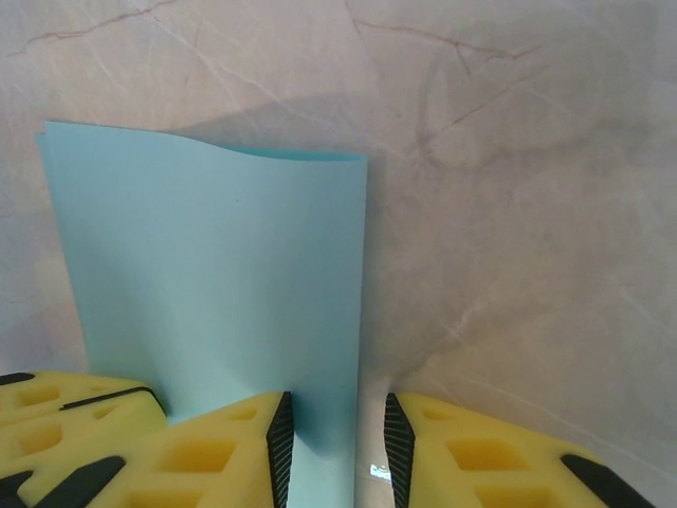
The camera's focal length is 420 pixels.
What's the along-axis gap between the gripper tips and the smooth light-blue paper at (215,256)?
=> 0.7 in
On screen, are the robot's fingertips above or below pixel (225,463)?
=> above
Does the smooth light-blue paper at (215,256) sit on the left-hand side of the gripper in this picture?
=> yes
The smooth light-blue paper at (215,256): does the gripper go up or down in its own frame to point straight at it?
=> up
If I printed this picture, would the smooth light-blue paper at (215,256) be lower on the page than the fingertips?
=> no
